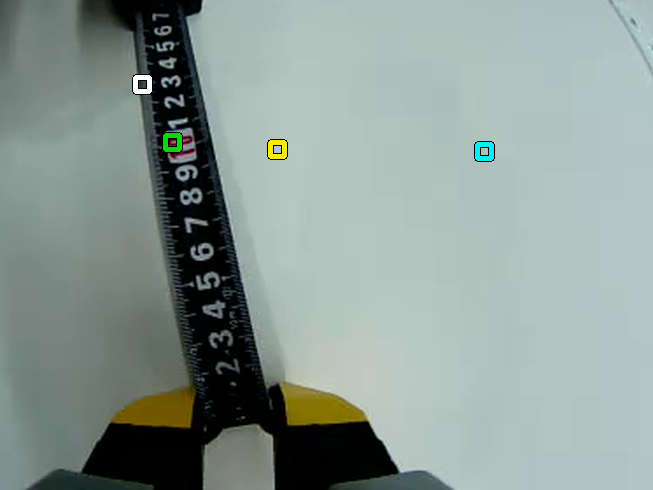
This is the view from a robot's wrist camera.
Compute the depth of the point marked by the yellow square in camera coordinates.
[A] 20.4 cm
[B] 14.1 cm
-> B
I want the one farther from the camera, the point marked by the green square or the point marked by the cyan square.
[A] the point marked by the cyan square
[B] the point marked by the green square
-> A
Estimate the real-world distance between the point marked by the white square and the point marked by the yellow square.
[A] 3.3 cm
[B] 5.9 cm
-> B
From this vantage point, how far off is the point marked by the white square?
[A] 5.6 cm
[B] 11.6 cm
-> B
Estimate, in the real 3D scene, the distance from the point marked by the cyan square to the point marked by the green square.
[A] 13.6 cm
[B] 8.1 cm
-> A
